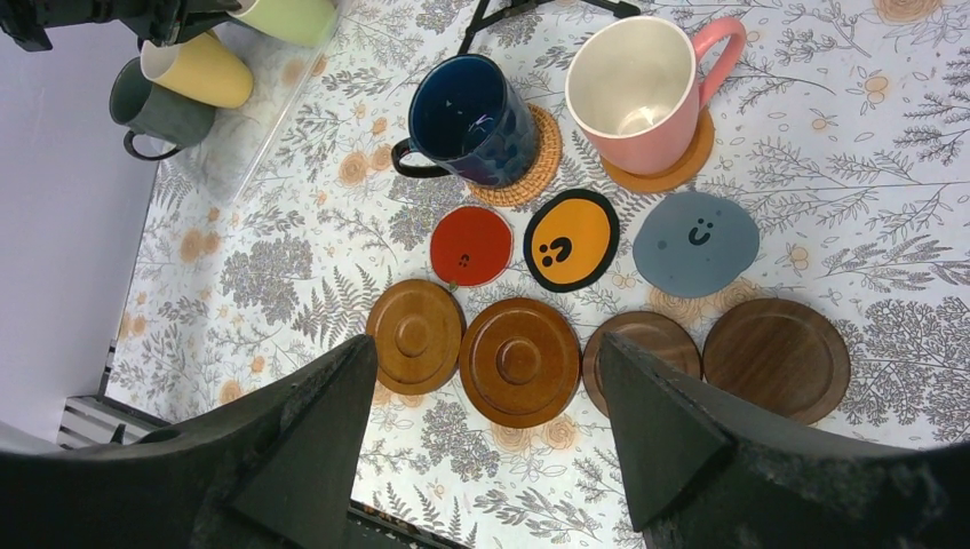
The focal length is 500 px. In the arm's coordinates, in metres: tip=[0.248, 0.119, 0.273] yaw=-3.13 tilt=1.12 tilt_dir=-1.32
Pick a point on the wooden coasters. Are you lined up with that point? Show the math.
Wooden coasters: at (522, 364)
Spot straight below the gripper: (642, 361)
Gap right in the picture ≈ -0.099 m
Gap up in the picture ≈ -0.001 m
Picture right, in the arm's axes = (cos(yaw), sin(yaw)) = (cos(-3.13), sin(-3.13)) = (-1.000, -0.012)
Picture up, in the arm's axes = (-sin(yaw), cos(yaw)) = (0.012, -1.000)
Move = gap right × picture right + gap up × picture up = -0.099 × (-1.000, -0.012) + (-0.001) × (0.012, -1.000) = (0.099, 0.002) m
Goal = tip + move = (0.248, 0.119) + (0.099, 0.002) = (0.347, 0.121) m
Length of the move = √(0.099² + 0.002²) = 0.099 m
Lined up (within 0.02 m)? 0.099 ≥ 0.02, so no
